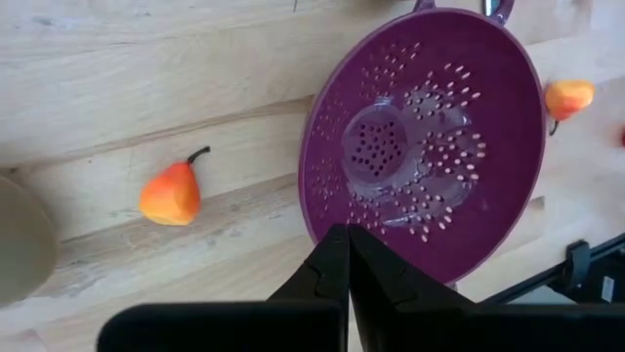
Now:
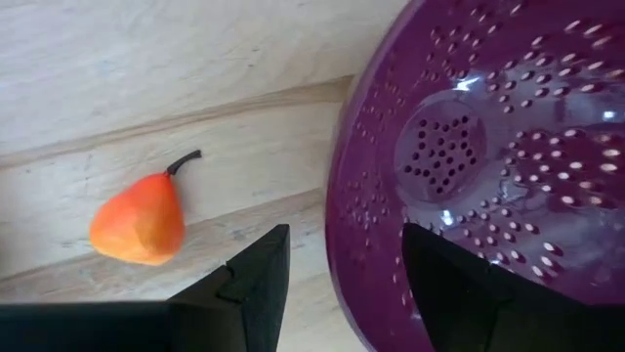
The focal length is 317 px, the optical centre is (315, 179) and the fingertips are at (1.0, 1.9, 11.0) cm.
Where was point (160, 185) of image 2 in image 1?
[184, 170]
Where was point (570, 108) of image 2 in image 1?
[451, 114]
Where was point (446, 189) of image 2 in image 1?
[381, 172]
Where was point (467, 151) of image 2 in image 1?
[394, 145]
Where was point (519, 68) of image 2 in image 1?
[422, 90]
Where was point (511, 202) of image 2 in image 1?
[424, 181]
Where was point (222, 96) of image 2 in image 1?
[225, 108]
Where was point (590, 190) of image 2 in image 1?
[472, 170]
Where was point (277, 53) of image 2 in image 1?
[263, 80]
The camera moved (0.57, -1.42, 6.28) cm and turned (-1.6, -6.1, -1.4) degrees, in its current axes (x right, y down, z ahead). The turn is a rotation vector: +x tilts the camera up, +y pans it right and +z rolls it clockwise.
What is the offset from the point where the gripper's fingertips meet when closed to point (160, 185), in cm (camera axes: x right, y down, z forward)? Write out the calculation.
In image 1: (184, 170)
Lens distortion: small
Without the rotation = (184, 170) rotated by (1.6, 6.1, 1.4) degrees = (222, 159)
Disparity in x = 222 - 160 = 62 px
Pixels from centre = 222 - 315 = -93 px
Depth = (focal length * move right - pixels from centre * move ahead) / disparity = (317 * 0.57 - (-93) * 6.28) / 62 = (180.69 - (-584.04)) / 62 = 764.73 / 62 = 12.3 cm
Right of the camera = (x - centre x) * depth / focal length = (160 - 315) * 12.3 / 317 = -6.0 cm
Down from the camera = (y - centre y) * depth / focal length = (185 - 179) * 12.3 / 317 = 0.2 cm
From the fingertips = (right, down, depth) - fingertips = (-6.0, 0.2, 12.3) - (1.0, 1.9, 11.0) = (-7.0, -1.7, 1.3) cm
Between the fingers? no
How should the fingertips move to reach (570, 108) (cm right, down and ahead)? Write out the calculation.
In image 1: (451, 114)
Lens distortion: small
Without the rotation = (451, 114) rotated by (1.6, 6.1, 1.4) degrees = (496, 105)
Disparity in x = 496 - 570 = -74 px
Pixels from centre = 496 - 315 = 181 px
Depth = (focal length * move right - pixels from centre * move ahead) / disparity = (317 * 0.57 - 181 * 6.28) / (-74) = (180.69 - 1136.68) / (-74) = -955.99 / (-74) = 12.9 cm
Right of the camera ≈ 10.5 cm
Down from the camera ≈ -3.0 cm
From the fingertips = (right, down, depth) - fingertips = (10.5, -3.0, 12.9) - (1.0, 1.9, 11.0) = (9.5, -4.9, 1.9) cm
Between the fingers? no
